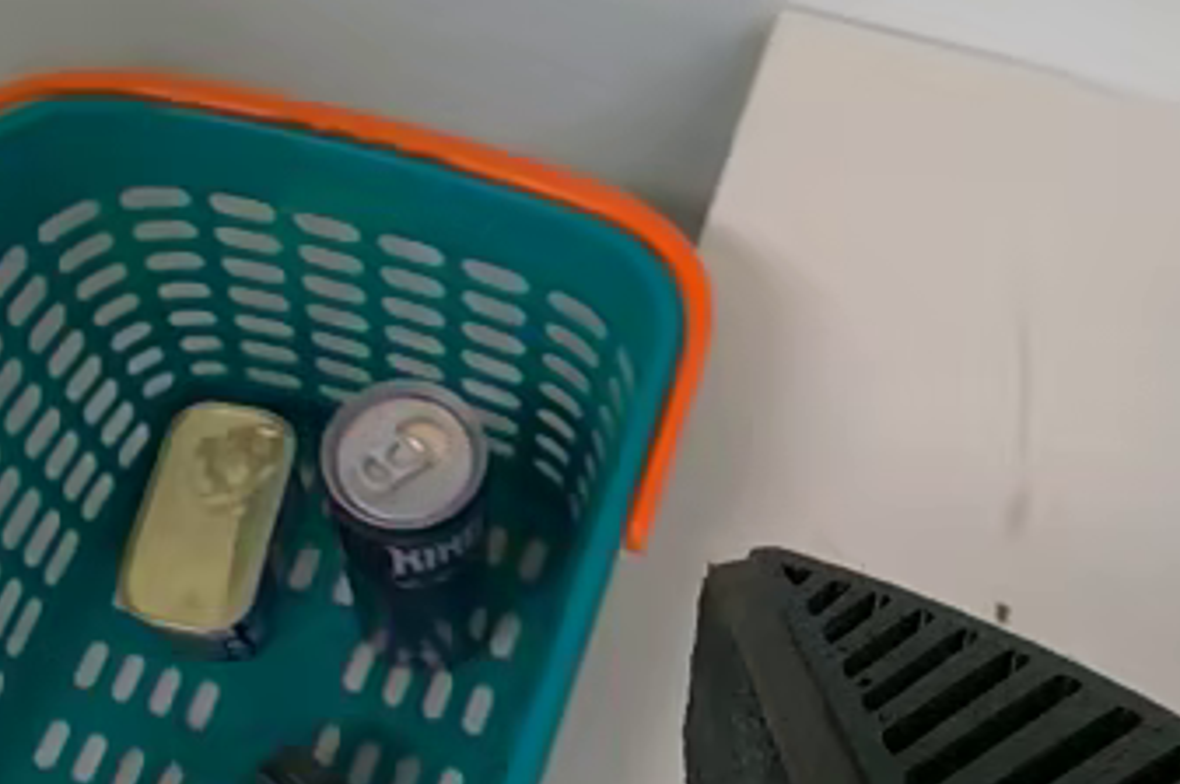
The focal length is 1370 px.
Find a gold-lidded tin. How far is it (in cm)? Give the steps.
Position in the image: (197, 579)
Edges: (186, 647), (227, 405)
Size in the image = √((227 − 186)² + (647 − 405)²) = 245 px
Real size ≈ 10.4 cm
Distance = focal length × real size ÷ size in the image = 1370 × 10.4 ÷ 245 = 58.2 cm
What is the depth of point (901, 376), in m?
0.469
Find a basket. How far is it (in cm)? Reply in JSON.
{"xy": [103, 250], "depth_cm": 53.9}
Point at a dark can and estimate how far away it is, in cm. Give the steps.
Position in the image: (407, 442)
Edges: (337, 523), (484, 523)
Size in the image = 484 − 337 = 147 px
Real size ≈ 4.9 cm
Distance = focal length × real size ÷ size in the image = 1370 × 4.9 ÷ 147 = 45.7 cm
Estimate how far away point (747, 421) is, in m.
0.466
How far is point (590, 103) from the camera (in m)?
0.622
